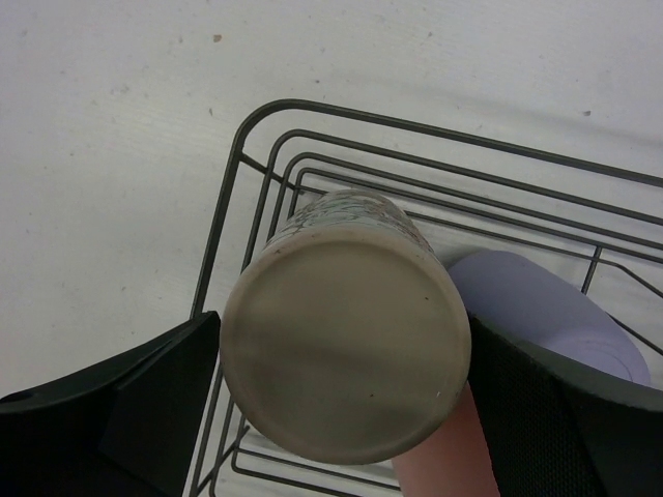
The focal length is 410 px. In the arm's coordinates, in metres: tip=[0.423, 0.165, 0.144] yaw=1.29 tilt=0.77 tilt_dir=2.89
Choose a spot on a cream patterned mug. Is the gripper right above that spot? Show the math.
Cream patterned mug: pixel (347, 352)
Where the gripper would land: (335, 303)
Gap right in the picture ≈ 0.004 m
Gap up in the picture ≈ -0.007 m
Picture right, in the arm's axes = (cos(yaw), sin(yaw)) = (cos(1.29), sin(1.29)) = (0.277, 0.961)
Picture up, in the arm's axes = (-sin(yaw), cos(yaw)) = (-0.961, 0.277)
Move = gap right · picture right + gap up · picture up = 0.004 · (0.277, 0.961) + (-0.007) · (-0.961, 0.277) = (0.008, 0.002) m
Goal = tip + move = (0.423, 0.165) + (0.008, 0.002) = (0.431, 0.167) m
Distance to move = √(0.008² + 0.002²) = 0.008 m
Lined up (within 0.02 m)? 0.008 < 0.02, so yes
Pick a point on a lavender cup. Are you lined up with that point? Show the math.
Lavender cup: pixel (549, 311)
Where the gripper would land: (335, 303)
Gap right in the picture ≈ 0.085 m
Gap up in the picture ≈ -0.006 m
Picture right, in the arm's axes = (cos(yaw), sin(yaw)) = (cos(1.29), sin(1.29)) = (0.277, 0.961)
Picture up, in the arm's axes = (-sin(yaw), cos(yaw)) = (-0.961, 0.277)
Move = gap right · picture right + gap up · picture up = 0.085 · (0.277, 0.961) + (-0.006) · (-0.961, 0.277) = (0.029, 0.080) m
Goal = tip + move = (0.423, 0.165) + (0.029, 0.080) = (0.452, 0.245) m
Distance to move = √(0.029² + 0.080²) = 0.085 m
Lined up (within 0.02 m)? 0.085 ≥ 0.02, so no
